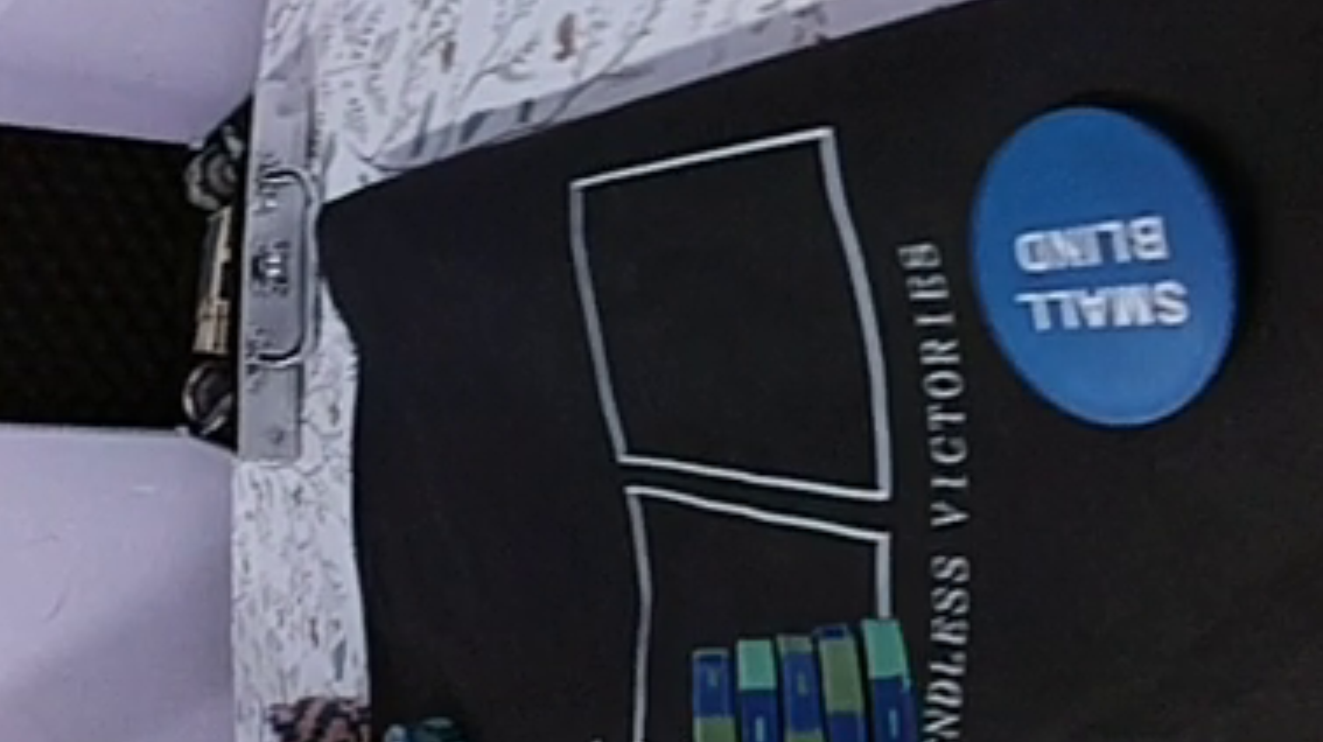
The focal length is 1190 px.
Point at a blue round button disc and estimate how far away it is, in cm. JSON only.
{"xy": [1097, 229], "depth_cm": 17.4}
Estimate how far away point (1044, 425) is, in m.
0.19
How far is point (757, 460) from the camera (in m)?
0.25
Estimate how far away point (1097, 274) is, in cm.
17.5
